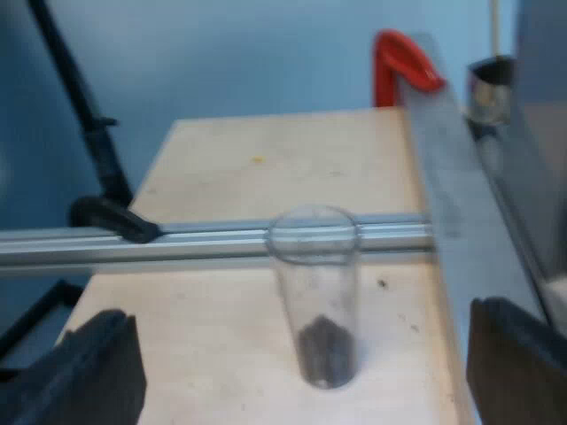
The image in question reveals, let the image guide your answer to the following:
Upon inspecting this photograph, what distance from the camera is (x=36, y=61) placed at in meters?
1.16

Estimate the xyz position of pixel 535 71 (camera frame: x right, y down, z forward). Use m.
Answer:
(0.151, -0.095, 0.333)

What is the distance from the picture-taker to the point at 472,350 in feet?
0.39

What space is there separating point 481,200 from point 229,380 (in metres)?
0.22

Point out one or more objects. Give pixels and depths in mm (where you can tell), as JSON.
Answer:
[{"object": "measuring glass", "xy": [314, 297]}, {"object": "table", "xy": [221, 160], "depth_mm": 579}, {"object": "metal rail", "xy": [177, 241], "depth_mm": 433}]

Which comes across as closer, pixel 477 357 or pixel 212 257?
pixel 477 357

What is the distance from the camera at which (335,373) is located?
329 mm

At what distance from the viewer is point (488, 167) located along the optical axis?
1.406ft

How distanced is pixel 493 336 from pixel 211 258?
1.142 ft

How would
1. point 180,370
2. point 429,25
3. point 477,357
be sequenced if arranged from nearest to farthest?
point 477,357 < point 180,370 < point 429,25

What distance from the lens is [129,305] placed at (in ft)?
1.37

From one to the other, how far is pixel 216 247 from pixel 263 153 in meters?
0.18

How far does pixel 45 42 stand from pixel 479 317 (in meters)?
0.78

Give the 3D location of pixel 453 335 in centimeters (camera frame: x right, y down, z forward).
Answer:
(9.4, 6.3, 31.4)

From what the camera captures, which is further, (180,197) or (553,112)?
(180,197)

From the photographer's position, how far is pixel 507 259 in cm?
34.3

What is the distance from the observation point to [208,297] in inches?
16.41

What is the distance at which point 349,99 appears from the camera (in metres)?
1.14
